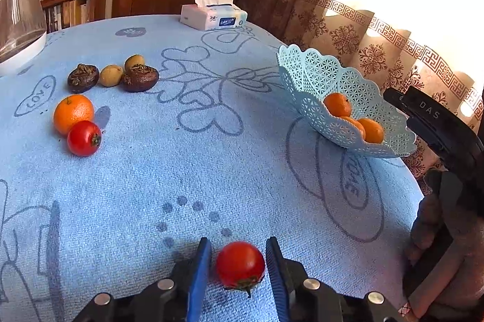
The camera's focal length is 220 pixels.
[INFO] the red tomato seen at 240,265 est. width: 2.6 cm.
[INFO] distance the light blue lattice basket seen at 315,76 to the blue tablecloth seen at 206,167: 24.9 cm.
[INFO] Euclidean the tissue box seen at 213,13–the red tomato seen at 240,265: 45.8 cm.
